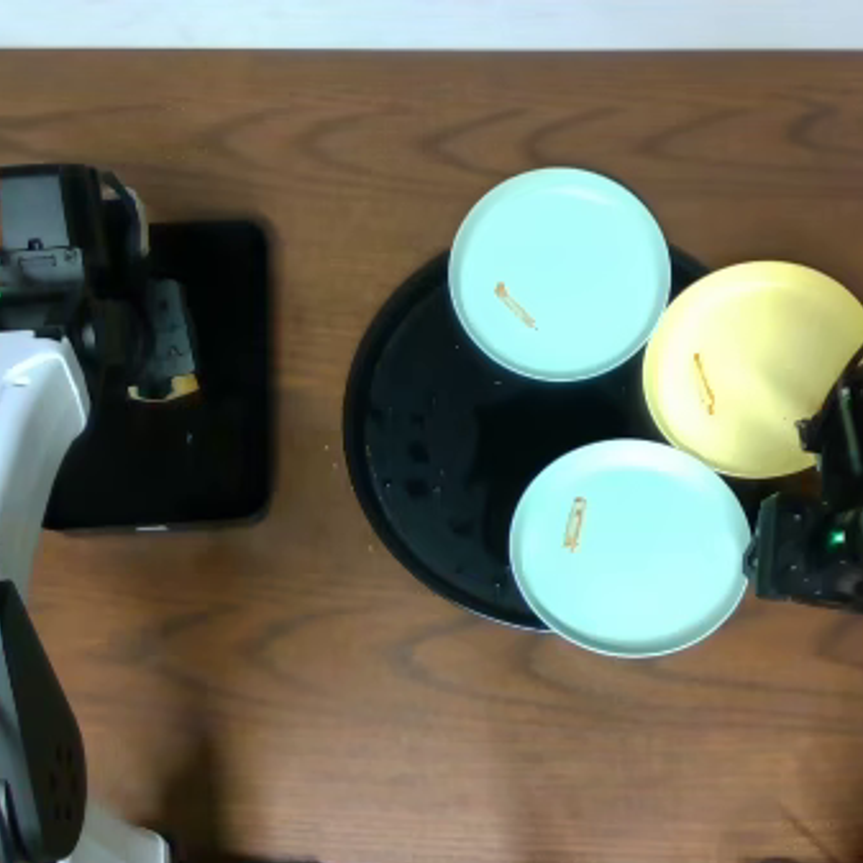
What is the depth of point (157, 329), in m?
0.784
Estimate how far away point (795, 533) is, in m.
0.734
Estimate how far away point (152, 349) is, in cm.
78.6
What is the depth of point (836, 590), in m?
0.726
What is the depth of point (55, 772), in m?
0.477
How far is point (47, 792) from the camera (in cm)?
46.6
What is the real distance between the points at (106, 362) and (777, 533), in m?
0.415
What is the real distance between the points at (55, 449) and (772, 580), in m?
0.428
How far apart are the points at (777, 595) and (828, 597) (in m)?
0.034
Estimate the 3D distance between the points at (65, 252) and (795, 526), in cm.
46.7
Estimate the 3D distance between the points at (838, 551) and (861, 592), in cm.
3.3
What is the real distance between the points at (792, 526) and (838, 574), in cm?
4.4
